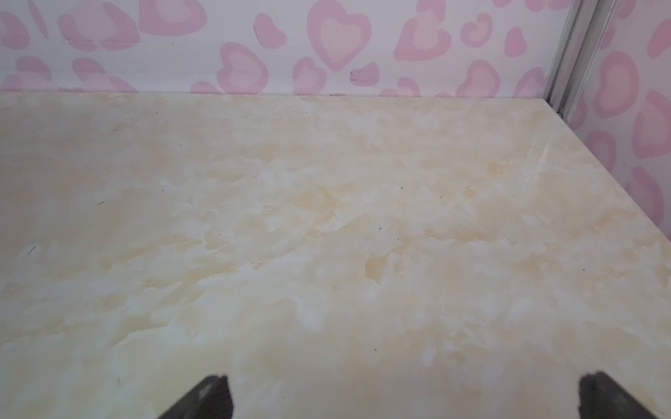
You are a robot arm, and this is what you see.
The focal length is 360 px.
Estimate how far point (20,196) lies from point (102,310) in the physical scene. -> 138 millimetres
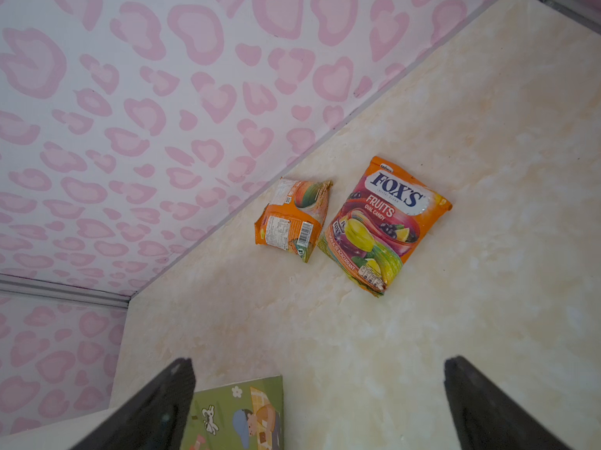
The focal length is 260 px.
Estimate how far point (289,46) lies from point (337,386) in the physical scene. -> 452 millimetres
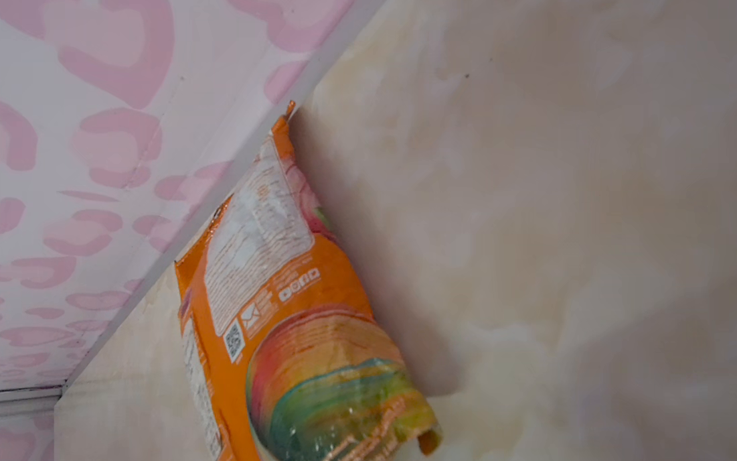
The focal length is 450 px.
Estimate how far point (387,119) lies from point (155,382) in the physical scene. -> 278 millimetres
